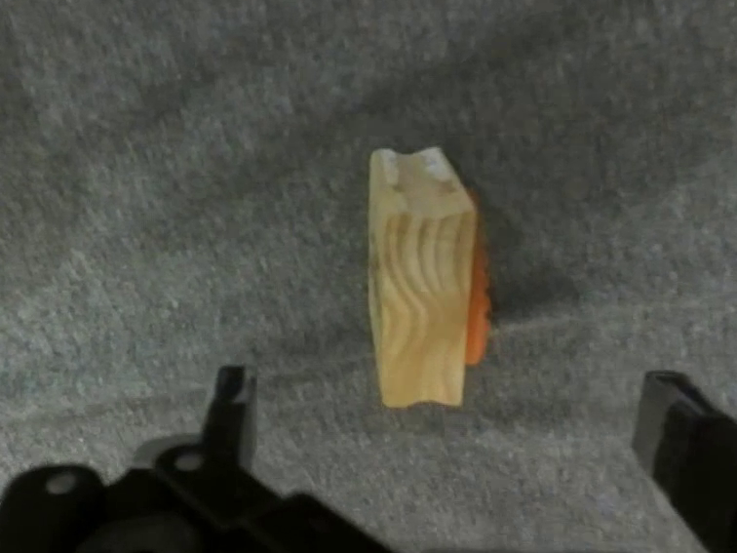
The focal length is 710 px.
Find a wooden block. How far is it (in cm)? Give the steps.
Pixel: (422, 295)
Edges: (426, 148), (431, 403)
Size in the image = √((431 − 426)² + (403 − 148)²) = 255 px
Physical size ≈ 6.9 cm
Depth = focal length × physical size / size in the image = 710 × 6.9 / 255 = 19.2 cm
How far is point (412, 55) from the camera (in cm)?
18.6
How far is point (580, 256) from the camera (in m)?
0.211
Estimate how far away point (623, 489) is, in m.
0.253
